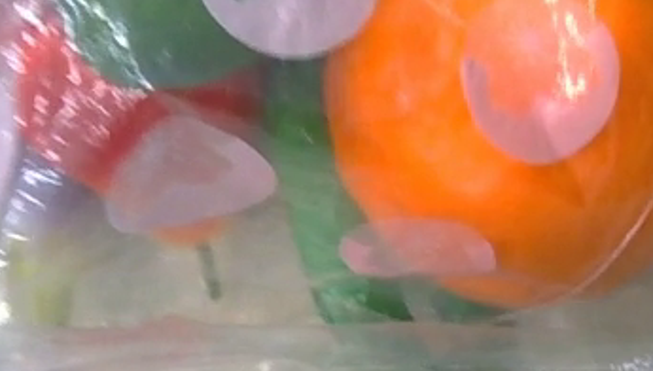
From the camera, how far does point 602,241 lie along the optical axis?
135 mm

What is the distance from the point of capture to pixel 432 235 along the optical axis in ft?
0.447

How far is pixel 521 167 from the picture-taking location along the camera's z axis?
126 millimetres

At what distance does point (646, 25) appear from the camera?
0.404 ft

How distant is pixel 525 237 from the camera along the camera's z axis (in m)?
0.133

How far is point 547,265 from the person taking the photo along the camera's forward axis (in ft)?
0.450

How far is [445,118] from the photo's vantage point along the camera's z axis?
12.8 cm

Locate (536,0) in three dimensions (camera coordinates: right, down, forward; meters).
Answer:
(0.032, -0.028, 0.123)

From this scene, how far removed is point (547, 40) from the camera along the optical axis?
0.403ft

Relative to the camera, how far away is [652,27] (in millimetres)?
123

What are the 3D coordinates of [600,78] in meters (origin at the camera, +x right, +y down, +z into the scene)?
(0.042, -0.016, 0.122)

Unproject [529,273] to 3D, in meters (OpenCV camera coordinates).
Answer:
(0.035, 0.015, 0.139)
